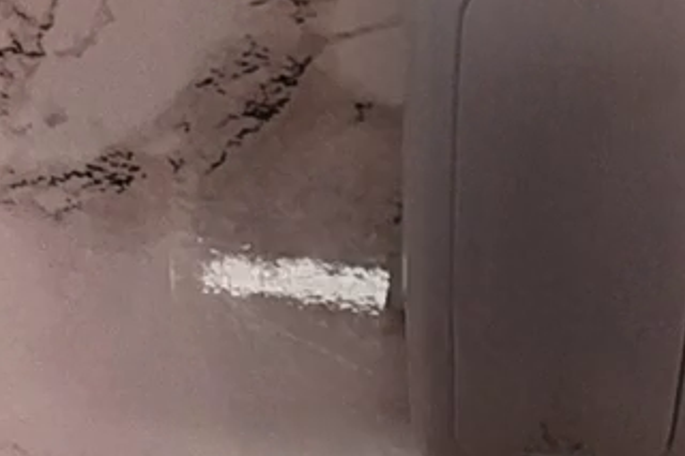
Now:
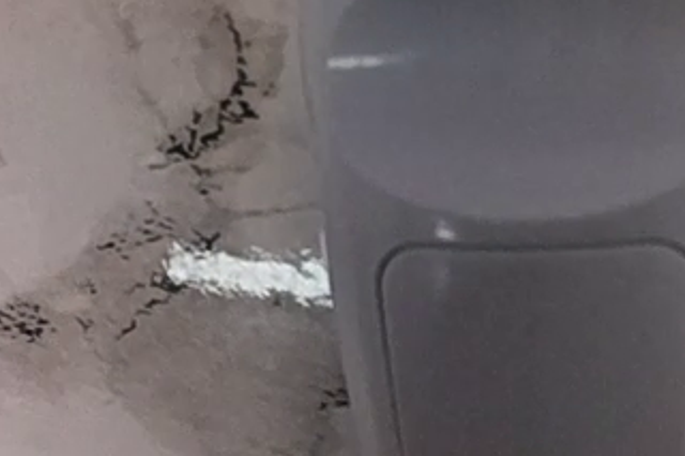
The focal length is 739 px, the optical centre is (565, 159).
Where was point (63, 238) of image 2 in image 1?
[162, 82]
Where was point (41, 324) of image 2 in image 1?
[133, 171]
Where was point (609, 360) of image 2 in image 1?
[655, 78]
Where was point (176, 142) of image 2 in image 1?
out of view
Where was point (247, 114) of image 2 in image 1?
out of view
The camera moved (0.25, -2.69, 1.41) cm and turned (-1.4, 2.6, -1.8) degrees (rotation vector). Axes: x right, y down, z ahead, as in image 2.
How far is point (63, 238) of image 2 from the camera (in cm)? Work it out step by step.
Match in image 1: (162, 82)
Lens distortion: too large to triangulate
Depth ~ 8.3 cm
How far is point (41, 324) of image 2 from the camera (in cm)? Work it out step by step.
Match in image 1: (133, 171)
Lens distortion: too large to triangulate
Depth ~ 8.7 cm
